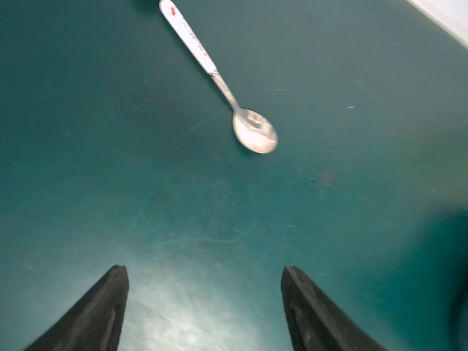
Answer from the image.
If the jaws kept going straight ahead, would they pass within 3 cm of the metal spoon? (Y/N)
N
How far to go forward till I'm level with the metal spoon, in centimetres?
13.6 cm
